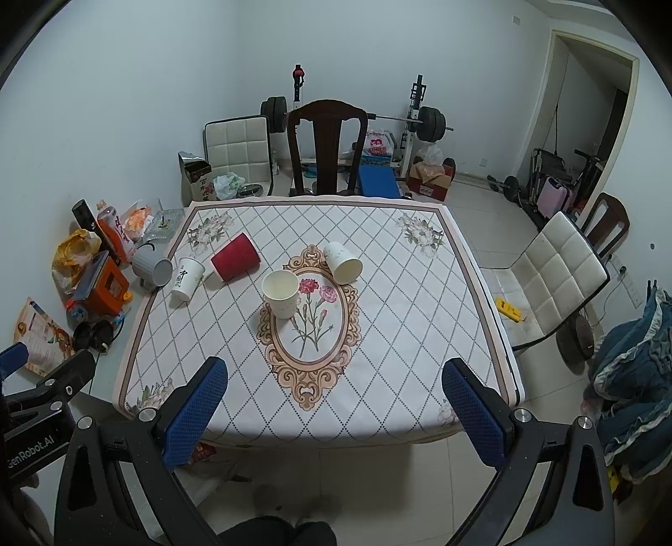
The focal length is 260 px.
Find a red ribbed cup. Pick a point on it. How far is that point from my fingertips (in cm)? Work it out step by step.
Where the fingertips would meet: at (336, 356), depth ≈ 12.9 cm
Red ribbed cup: at (235, 256), depth ≈ 57.8 cm
Forward = object depth - fingertip depth = 57.8 - 12.9 = 44.9 cm
Right of the fingertips ≈ -23.3 cm
Down from the fingertips ≈ -10.3 cm
Total distance = sqrt(forward^2 + right^2 + down^2) = sqrt(44.9^2 + (-23.3)^2 + (-10.3)^2) = 51.6 cm
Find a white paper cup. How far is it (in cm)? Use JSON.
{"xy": [283, 292], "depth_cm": 49.5}
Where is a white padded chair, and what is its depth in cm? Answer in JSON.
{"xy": [554, 273], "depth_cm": 82.6}
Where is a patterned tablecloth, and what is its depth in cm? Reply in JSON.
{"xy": [378, 357], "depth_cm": 50.9}
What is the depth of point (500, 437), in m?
0.06
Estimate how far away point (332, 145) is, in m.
1.25
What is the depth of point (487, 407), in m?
0.07
